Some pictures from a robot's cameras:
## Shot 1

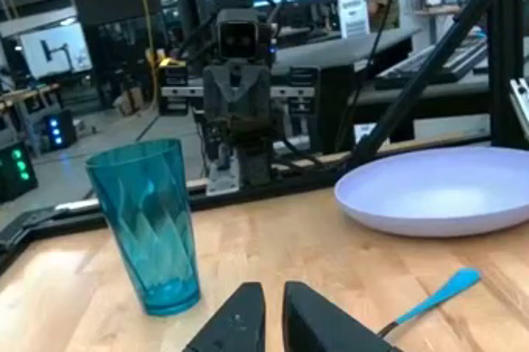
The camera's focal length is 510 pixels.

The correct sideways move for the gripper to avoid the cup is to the right.
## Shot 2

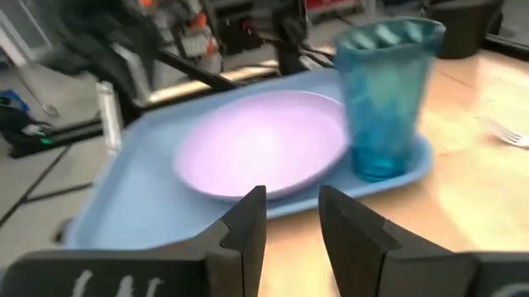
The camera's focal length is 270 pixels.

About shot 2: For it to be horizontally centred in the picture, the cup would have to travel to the left.
